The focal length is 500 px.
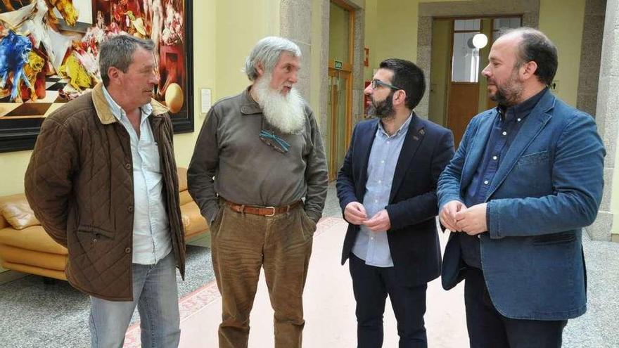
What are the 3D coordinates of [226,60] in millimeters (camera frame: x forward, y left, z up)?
(6289, 1050, 1435)

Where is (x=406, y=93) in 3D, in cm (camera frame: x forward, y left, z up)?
(225, -44, 36)

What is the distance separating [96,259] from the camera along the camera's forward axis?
185 centimetres

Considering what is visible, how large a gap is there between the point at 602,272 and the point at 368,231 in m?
3.37

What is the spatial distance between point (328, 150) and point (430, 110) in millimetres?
4864

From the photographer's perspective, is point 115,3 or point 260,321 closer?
point 260,321

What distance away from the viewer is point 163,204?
204 cm

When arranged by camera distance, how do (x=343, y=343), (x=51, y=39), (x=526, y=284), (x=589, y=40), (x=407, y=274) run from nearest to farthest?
1. (x=526, y=284)
2. (x=407, y=274)
3. (x=343, y=343)
4. (x=51, y=39)
5. (x=589, y=40)

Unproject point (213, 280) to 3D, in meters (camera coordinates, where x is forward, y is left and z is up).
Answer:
(4.15, 0.80, -0.89)

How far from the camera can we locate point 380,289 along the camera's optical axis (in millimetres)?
2314

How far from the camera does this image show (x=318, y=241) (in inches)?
217

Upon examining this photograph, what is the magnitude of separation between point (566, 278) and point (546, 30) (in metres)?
9.05

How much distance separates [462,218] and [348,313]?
2.00 m

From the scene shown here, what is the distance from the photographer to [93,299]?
1914 millimetres

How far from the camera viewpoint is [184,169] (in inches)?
217

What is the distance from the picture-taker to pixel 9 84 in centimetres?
380

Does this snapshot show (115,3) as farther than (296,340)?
Yes

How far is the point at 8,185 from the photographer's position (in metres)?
3.94

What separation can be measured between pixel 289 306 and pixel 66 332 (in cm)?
167

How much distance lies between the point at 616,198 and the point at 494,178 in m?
4.96

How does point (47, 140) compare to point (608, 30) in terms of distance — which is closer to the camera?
point (47, 140)

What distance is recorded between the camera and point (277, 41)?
2.27 m

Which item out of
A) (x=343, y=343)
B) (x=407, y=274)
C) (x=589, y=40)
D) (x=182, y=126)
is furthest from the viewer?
(x=589, y=40)
